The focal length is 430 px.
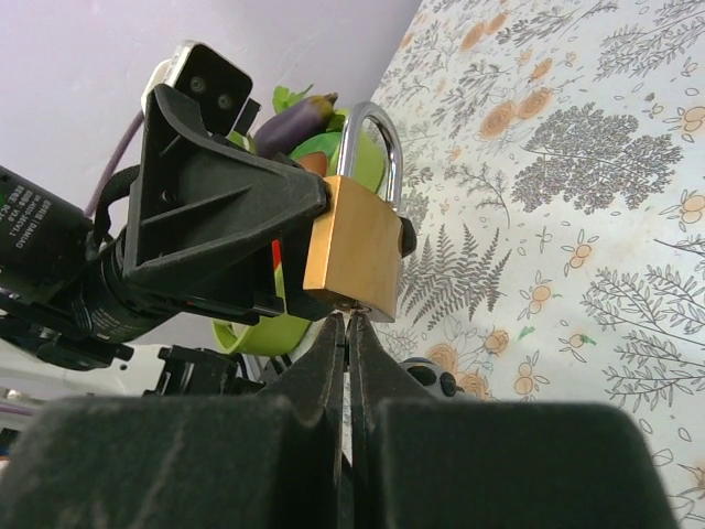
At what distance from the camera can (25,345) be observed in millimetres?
290

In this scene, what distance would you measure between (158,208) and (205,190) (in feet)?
0.070

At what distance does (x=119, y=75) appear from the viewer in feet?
2.109

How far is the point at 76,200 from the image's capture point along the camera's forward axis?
2.167 feet

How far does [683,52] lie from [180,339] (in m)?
0.770

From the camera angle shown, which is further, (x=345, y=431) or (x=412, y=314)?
(x=412, y=314)

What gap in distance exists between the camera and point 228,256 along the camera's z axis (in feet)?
0.511

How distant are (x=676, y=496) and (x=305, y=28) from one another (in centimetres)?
77.0

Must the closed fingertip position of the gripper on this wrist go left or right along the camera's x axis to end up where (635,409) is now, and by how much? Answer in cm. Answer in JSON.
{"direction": "right", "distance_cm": 13.8}

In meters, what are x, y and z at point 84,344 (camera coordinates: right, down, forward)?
(-0.170, 0.048, 0.272)

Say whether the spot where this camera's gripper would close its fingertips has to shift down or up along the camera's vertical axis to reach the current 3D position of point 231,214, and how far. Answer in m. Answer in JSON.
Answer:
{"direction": "up", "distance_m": 0.040}

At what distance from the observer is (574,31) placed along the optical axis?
14.34 inches

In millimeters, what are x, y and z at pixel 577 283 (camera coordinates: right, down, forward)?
(137, 9, 262)

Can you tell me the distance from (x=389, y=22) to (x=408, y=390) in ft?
2.730

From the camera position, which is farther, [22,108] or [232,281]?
[22,108]

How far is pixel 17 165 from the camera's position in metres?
0.622

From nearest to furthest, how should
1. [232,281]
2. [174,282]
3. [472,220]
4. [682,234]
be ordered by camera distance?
1. [174,282]
2. [232,281]
3. [682,234]
4. [472,220]

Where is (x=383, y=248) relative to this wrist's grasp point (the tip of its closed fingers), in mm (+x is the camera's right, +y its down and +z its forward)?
(12, -27, 5)

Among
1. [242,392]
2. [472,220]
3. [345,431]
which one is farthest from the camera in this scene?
[242,392]

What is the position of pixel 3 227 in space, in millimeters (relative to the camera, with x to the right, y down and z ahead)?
(-165, -20, 202)

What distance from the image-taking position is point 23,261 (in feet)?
0.691

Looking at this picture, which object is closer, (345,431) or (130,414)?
(130,414)

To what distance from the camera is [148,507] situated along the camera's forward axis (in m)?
0.030

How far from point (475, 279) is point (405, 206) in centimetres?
16.6

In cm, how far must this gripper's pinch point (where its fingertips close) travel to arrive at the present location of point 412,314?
24.6

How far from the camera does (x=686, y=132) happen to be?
0.800 ft

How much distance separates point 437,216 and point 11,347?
1.362 feet
